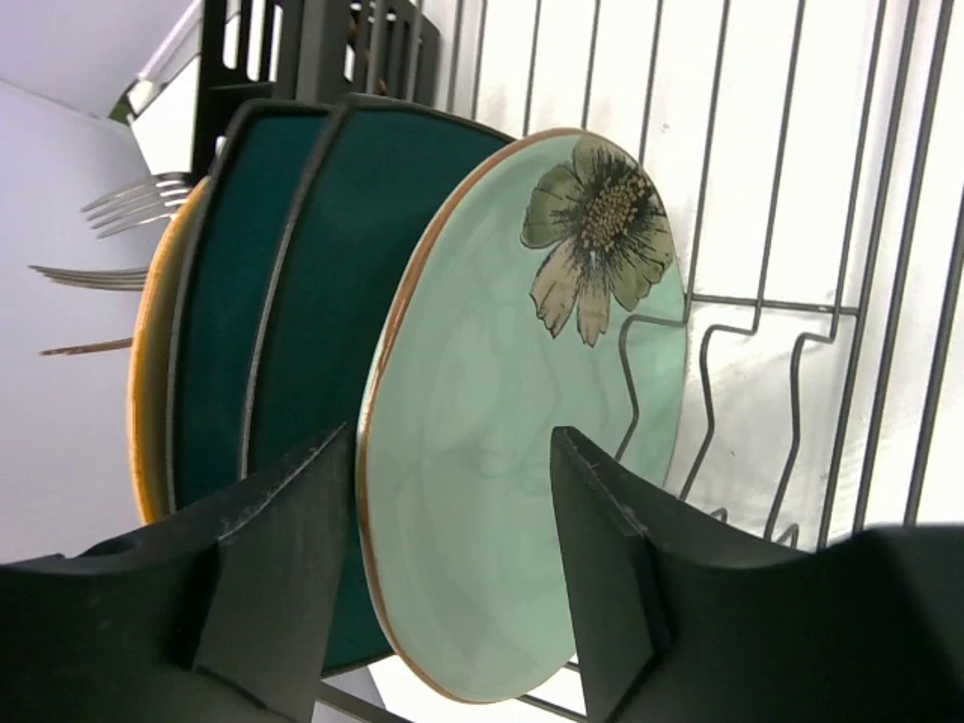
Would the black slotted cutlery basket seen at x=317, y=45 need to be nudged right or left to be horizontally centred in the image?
right

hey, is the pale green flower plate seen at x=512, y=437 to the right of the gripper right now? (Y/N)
Y

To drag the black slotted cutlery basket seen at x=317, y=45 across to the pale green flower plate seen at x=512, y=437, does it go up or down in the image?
down

